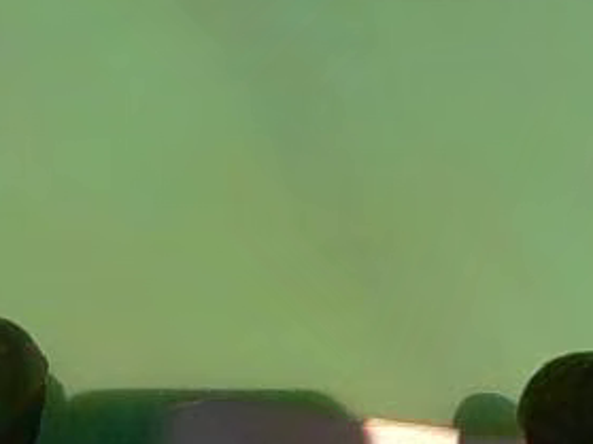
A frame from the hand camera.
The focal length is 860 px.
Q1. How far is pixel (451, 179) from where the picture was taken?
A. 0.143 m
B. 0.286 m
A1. A. 0.143 m

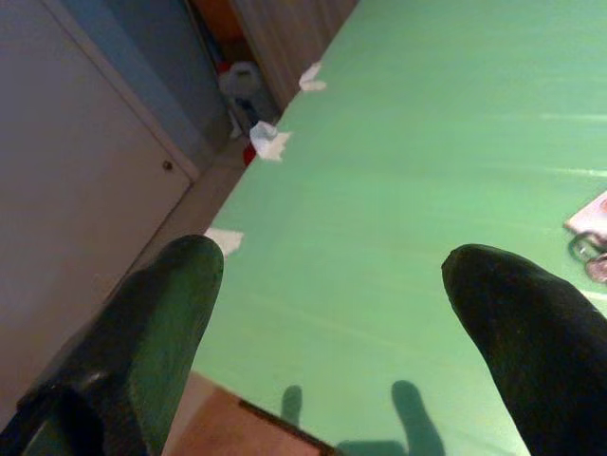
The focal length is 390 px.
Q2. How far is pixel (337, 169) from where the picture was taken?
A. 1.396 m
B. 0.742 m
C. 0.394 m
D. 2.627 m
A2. C. 0.394 m

